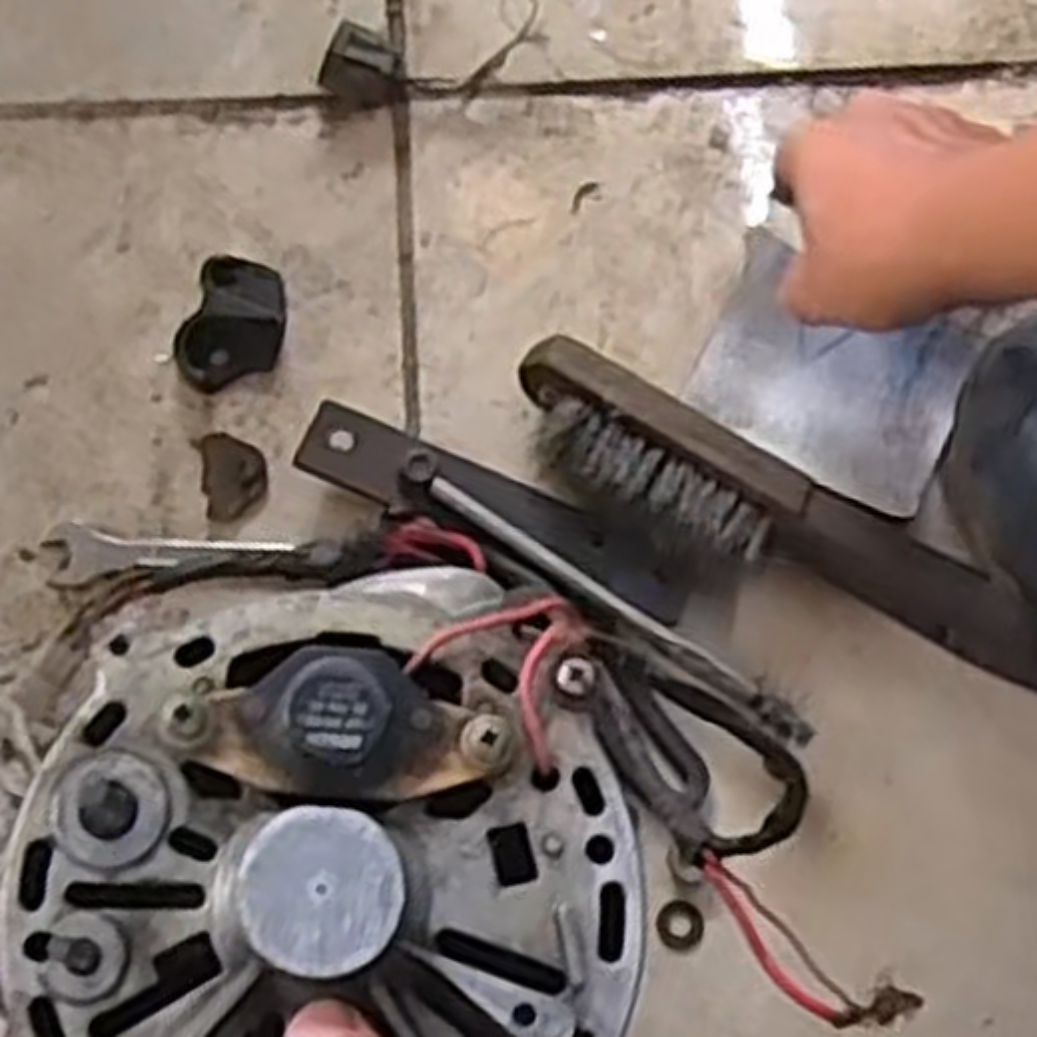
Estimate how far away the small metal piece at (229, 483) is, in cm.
57.9
